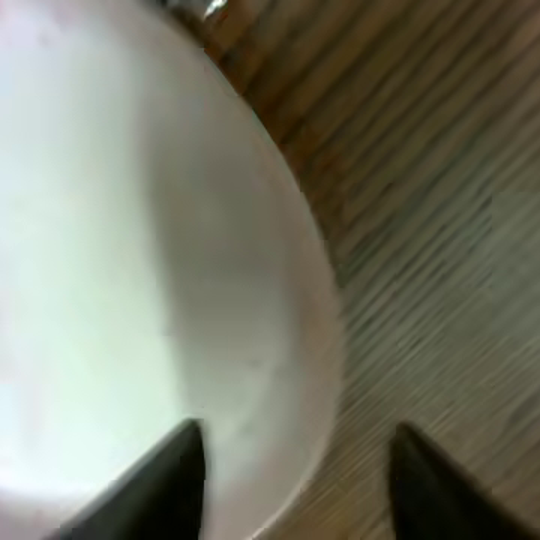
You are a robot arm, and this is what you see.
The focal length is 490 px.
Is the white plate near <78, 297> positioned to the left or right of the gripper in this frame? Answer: Left for the white plate near <78, 297>.
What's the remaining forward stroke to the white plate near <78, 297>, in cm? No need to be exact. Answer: Close to 6 centimetres.
